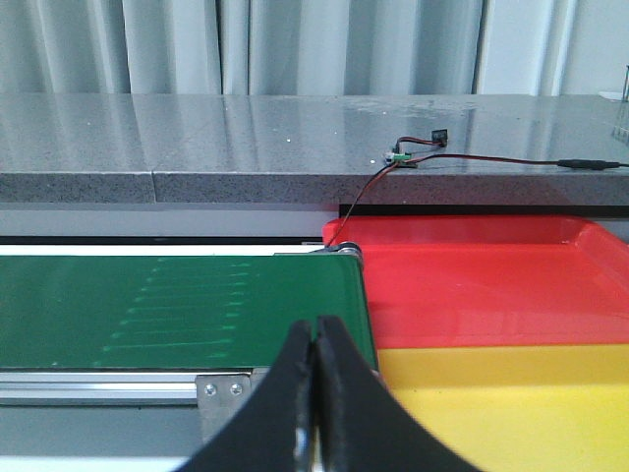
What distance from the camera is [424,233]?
59.1cm

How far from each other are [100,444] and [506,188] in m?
0.474

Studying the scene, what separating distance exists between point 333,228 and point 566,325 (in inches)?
10.25

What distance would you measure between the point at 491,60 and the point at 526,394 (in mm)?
938

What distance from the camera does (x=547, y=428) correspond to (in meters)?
0.333

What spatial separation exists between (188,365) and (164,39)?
1.012 metres

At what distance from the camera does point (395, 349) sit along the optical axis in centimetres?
36.7

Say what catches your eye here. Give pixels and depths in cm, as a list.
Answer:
- red tray (473, 285): 50.5 cm

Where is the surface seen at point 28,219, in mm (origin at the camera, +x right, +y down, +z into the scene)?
(-350, -6, 606)

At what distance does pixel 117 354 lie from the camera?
12.11 inches

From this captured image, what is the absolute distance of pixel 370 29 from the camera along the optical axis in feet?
3.736

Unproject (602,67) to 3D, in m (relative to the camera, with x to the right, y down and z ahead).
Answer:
(0.653, -0.352, 1.093)

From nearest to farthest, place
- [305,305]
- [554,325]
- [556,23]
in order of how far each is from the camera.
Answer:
[305,305], [554,325], [556,23]

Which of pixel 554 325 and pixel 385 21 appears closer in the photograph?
pixel 554 325

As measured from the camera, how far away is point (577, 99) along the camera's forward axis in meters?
1.044

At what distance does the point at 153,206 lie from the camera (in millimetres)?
592

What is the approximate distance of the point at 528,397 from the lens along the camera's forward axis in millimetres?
359

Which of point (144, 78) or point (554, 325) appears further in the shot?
point (144, 78)
